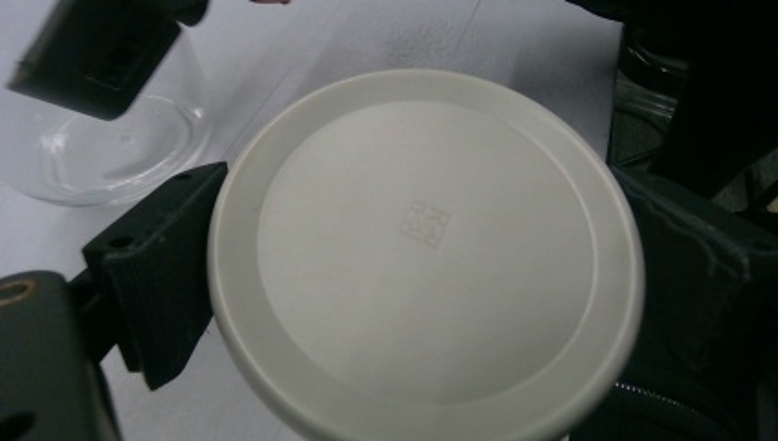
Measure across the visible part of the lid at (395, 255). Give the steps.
Real size ≈ 7.7 cm
Endpoints: (210, 255), (641, 255)
Size in the image = 641 - 210 = 431 px
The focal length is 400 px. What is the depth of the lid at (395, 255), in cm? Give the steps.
Depth = focal length × real size / size in the image = 400 × 7.7 / 431 = 7.1 cm
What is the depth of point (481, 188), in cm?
7.7
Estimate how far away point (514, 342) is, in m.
0.066
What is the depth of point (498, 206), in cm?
7.6
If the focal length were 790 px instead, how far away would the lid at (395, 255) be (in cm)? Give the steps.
Depth = focal length × real size / size in the image = 790 × 7.7 / 431 = 14.1 cm
